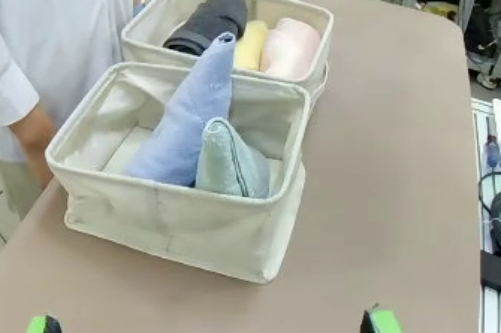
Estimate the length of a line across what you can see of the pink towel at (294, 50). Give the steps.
True span ≈ 8.2 cm
Edges: (265, 41), (315, 58)
Apparent span = √((315 − 265)² + (58 − 41)²) = 53 px
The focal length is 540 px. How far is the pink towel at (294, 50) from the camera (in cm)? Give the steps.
Depth = focal length × true span ÷ apparent span = 540 × 8.2 ÷ 53 = 83.5 cm
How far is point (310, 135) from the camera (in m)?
0.814
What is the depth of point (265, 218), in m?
0.558
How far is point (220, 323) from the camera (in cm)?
59.5
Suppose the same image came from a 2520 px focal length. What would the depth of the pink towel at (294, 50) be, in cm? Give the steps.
Depth = focal length × true span ÷ apparent span = 2520 × 8.2 ÷ 53 = 389.9 cm
